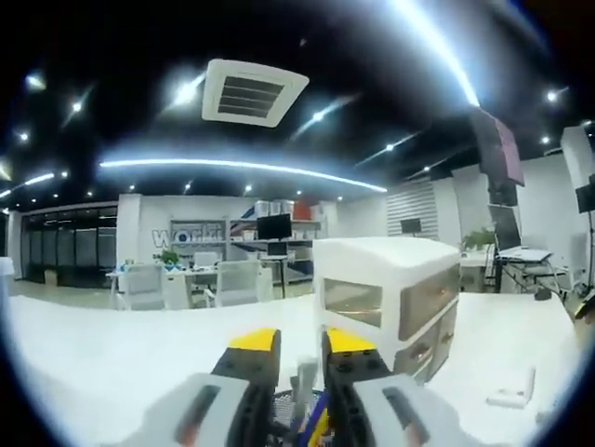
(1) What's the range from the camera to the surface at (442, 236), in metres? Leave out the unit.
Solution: 3.879
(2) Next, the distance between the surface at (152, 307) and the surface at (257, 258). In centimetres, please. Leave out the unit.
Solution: 328.0
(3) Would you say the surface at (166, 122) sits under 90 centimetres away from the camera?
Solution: no
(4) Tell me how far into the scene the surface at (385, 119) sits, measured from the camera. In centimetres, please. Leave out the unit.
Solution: 235.4
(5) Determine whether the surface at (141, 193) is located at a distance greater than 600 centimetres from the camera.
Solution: no
